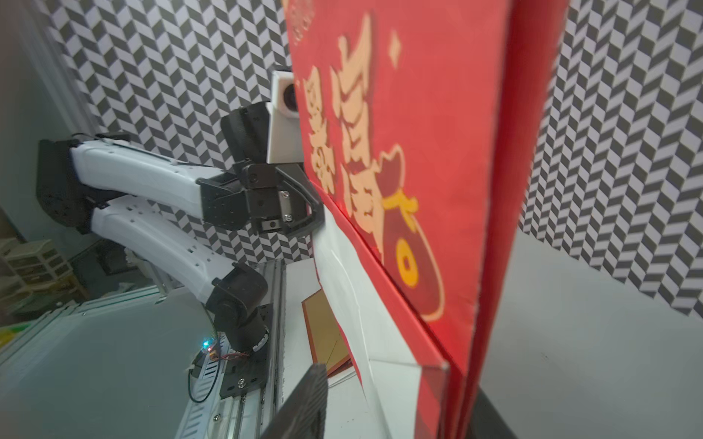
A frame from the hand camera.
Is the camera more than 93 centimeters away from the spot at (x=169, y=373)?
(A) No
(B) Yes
A
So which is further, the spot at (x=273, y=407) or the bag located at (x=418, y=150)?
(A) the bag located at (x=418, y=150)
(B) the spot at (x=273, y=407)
B
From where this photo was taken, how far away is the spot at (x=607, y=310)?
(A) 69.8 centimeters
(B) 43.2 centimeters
B
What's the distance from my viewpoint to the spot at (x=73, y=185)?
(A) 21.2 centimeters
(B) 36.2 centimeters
B
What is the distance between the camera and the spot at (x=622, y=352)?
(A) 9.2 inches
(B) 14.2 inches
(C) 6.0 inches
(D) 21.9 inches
B
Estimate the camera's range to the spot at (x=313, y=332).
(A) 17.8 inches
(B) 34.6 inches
A
